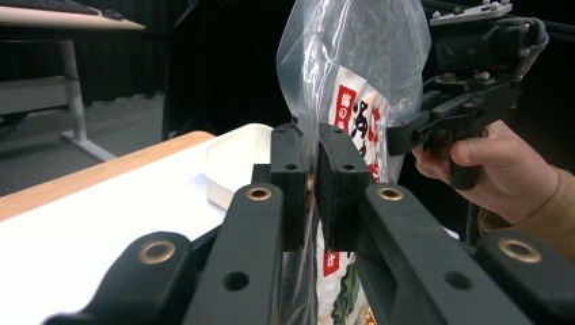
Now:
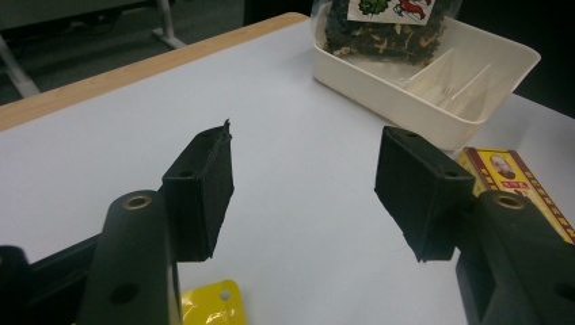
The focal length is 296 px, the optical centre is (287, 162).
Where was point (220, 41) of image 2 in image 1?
[121, 164]
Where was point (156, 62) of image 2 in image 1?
[45, 191]
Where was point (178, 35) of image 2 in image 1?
[91, 138]
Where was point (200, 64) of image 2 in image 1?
[94, 191]
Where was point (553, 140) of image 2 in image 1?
hidden
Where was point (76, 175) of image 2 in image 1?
out of view
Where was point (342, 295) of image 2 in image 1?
out of view
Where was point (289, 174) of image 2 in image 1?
hidden
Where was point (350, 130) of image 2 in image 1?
hidden
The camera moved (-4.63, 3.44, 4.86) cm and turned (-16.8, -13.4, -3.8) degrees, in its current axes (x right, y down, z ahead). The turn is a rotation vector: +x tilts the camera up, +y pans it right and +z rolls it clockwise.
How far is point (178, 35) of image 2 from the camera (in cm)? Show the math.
Same point in image 1: (91, 138)
Lens distortion: small
Without the rotation = (91, 138) rotated by (16.8, 13.4, 3.8) degrees = (174, 43)
Shift in y = 43 − 35 = 8 px, too small to triangulate
Estimated depth ≈ 186.5 cm
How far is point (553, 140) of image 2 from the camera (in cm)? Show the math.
Same point in image 1: hidden, so can't triangulate
Estimated depth ≈ 38.2 cm
